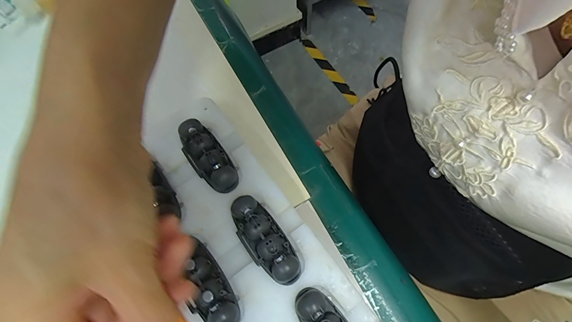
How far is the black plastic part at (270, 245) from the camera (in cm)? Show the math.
Edge pixels: (236, 199), (293, 283)
Actual span ≈ 6.5 cm
Apparent span = sqrt((293 - 236)^2 + (283 - 199)^2) = 102 px
Focal length ≈ 310 px
Distance = focal length * actual span / apparent span = 310 * 6.5 / 102 = 19.8 cm
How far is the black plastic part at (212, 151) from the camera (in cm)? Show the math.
Edge pixels: (182, 122), (231, 191)
Actual span ≈ 6.0 cm
Apparent span = sqrt((231 - 182)^2 + (191 - 122)^2) = 85 px
Distance = focal length * actual span / apparent span = 310 * 6.0 / 85 = 21.9 cm
